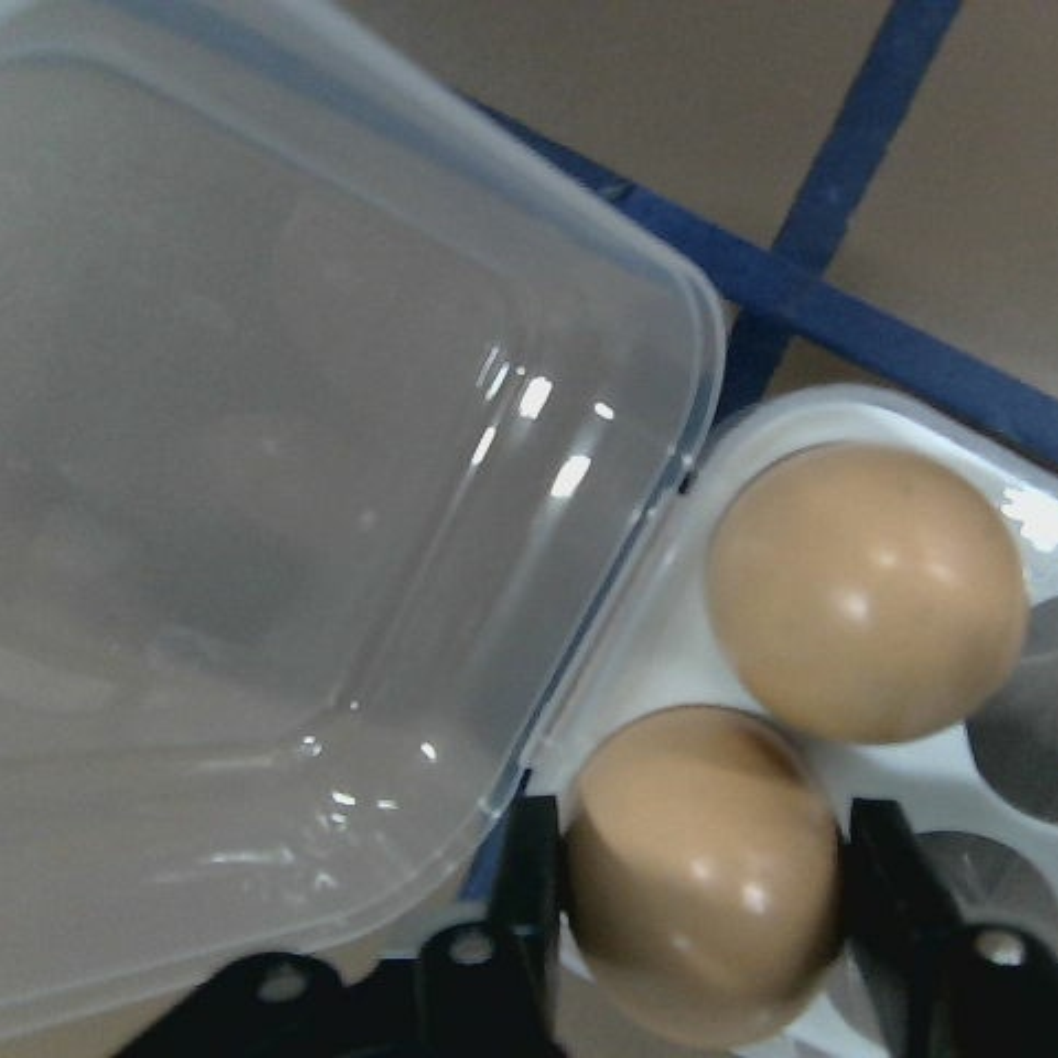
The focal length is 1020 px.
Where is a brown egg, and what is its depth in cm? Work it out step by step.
Pixel: (702, 836)
Opposite edges: (569, 876), (836, 876)
Size in the image = 836 − 569 = 267 px
Physical size ≈ 3.6 cm
Distance from the camera = focal length × physical size / size in the image = 1020 × 3.6 / 267 = 13.8 cm
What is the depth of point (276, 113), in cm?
16.6
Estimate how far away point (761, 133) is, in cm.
16.6
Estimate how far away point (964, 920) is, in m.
0.116
